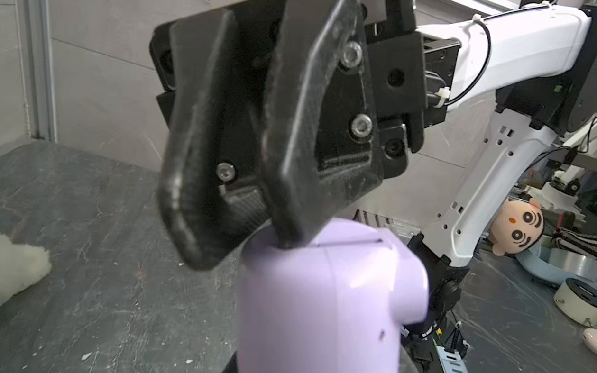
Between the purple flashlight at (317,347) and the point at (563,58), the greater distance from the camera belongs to the point at (563,58).
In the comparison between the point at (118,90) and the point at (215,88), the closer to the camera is the point at (215,88).
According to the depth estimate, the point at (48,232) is 49.8 cm from the camera.
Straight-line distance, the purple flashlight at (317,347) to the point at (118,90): 80.6 cm.
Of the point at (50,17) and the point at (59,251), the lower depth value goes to the point at (59,251).
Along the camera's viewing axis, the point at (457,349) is 51.1 cm out.
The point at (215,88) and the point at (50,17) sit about 82.6 cm from each other.
